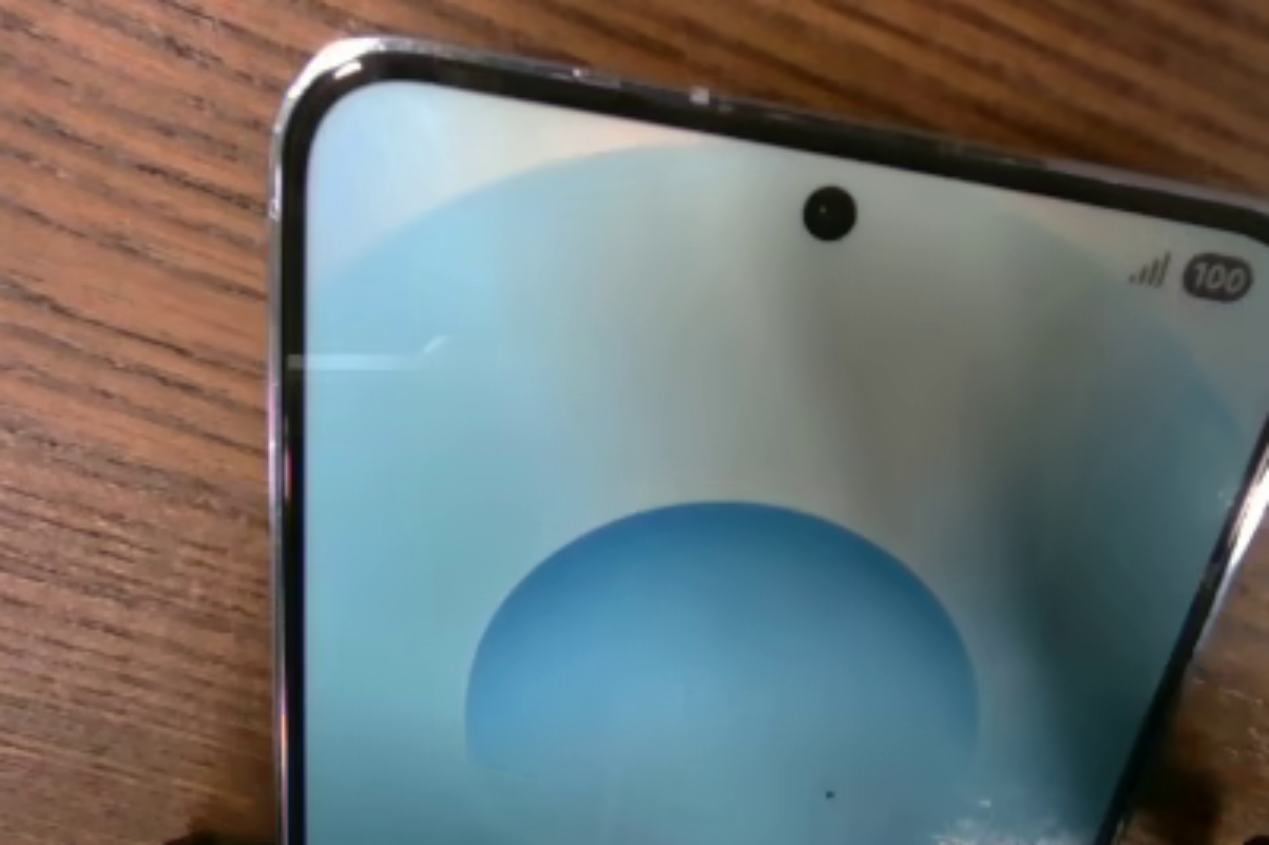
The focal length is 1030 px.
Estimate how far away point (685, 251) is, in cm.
7.3
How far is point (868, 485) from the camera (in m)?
0.081
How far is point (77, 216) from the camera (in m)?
0.073
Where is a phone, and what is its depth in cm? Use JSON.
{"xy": [789, 400], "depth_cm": 7.7}
